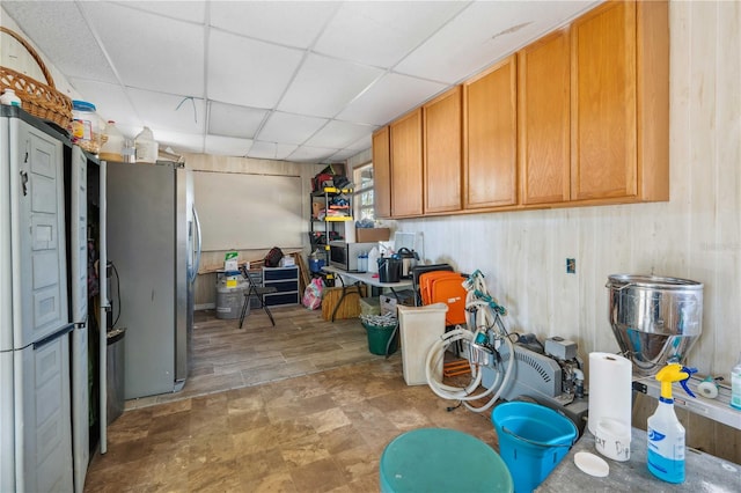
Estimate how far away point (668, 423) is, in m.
1.024
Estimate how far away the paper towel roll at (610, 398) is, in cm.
124.0
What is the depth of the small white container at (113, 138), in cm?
262.7
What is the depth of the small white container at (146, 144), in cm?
278.7
